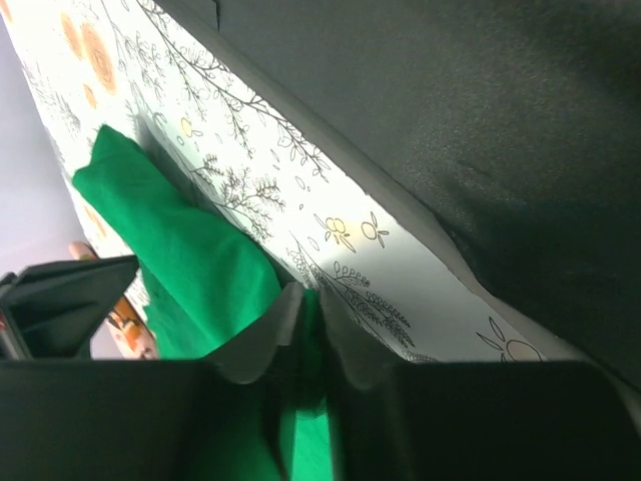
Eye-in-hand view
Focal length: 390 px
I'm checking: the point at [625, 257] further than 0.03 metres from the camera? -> Yep
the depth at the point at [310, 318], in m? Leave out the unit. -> 0.139
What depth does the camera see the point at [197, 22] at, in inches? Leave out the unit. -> 5.5
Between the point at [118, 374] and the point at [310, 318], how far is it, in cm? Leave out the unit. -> 10.9
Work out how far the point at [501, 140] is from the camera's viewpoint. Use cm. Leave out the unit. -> 7.8
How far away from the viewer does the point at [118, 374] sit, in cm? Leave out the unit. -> 3.2
